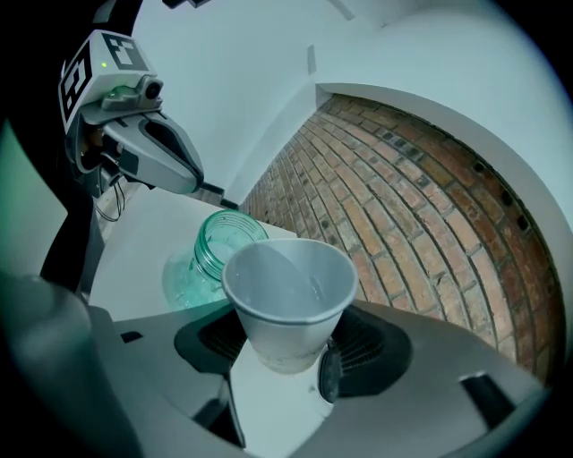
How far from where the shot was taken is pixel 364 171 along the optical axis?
0.448 meters

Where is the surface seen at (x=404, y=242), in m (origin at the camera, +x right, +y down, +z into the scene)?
(0.315, 0.029, 0.305)

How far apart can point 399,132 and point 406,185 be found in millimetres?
239

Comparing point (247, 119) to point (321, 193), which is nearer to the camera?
point (321, 193)

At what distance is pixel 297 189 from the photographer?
2.395 ft

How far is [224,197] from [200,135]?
27.46 inches

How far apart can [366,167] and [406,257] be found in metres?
0.346

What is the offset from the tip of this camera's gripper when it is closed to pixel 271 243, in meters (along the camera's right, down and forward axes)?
(-0.006, -0.044, -0.005)

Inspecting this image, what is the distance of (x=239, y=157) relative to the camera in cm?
113.7

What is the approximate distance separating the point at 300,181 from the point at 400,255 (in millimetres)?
602

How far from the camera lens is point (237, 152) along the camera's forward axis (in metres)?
1.097

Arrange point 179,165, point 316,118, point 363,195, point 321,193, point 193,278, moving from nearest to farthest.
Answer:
point 179,165, point 193,278, point 363,195, point 321,193, point 316,118

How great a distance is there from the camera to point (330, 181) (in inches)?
22.16

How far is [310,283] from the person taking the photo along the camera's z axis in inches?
3.90

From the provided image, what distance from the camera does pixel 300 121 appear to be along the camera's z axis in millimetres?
898

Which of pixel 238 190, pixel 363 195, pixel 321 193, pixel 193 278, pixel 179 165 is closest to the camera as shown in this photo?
pixel 179 165

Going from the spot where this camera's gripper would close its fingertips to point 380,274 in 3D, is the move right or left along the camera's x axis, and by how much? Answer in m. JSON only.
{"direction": "right", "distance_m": 0.265}

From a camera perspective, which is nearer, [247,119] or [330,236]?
[330,236]

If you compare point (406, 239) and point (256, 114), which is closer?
point (406, 239)

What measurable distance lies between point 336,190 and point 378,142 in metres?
0.263

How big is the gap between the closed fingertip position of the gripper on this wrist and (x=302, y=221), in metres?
0.541

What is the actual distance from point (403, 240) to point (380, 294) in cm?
16.4

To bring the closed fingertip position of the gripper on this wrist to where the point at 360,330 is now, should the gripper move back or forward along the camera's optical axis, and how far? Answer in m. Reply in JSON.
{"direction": "back", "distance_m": 0.051}

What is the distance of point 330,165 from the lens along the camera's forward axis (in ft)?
1.928

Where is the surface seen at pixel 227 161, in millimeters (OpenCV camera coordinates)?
(-586, -682, 1156)

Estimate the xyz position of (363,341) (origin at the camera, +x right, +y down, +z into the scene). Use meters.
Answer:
(0.038, 0.056, 0.053)

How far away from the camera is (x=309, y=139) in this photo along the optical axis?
78.3cm
